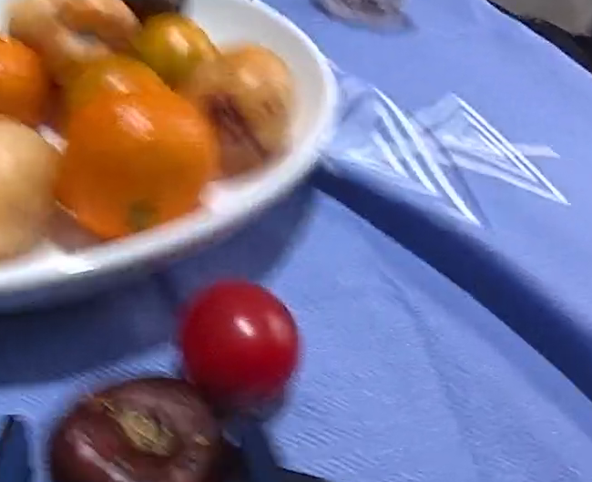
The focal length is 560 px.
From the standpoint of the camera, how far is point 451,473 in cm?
14.0

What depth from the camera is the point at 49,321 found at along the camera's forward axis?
146mm

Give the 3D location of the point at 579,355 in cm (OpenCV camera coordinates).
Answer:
(9.9, 3.4, 17.0)

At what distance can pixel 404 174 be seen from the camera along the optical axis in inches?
9.18

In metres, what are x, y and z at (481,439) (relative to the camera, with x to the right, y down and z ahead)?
(0.057, 0.054, 0.149)

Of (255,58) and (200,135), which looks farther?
(255,58)

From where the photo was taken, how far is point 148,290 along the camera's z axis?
0.531 ft

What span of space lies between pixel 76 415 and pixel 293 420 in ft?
0.193

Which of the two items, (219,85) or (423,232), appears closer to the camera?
(219,85)

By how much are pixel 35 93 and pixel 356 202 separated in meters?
0.123

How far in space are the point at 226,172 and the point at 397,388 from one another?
8.8 cm

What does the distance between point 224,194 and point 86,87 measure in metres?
0.058

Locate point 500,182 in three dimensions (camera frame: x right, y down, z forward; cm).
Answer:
(9.3, -2.7, 24.0)

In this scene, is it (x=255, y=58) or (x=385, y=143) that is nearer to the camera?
(x=255, y=58)

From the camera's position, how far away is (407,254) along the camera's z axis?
19.9 centimetres

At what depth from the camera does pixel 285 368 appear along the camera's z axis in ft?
0.422

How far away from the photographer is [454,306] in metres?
0.184

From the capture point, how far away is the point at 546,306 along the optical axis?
0.176 metres

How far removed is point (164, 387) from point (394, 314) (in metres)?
0.085

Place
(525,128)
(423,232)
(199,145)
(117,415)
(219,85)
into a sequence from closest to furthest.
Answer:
(117,415), (199,145), (219,85), (423,232), (525,128)

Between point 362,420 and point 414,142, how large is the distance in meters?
0.137

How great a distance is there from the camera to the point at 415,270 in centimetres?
19.3

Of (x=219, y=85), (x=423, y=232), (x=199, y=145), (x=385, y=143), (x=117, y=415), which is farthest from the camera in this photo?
(x=385, y=143)
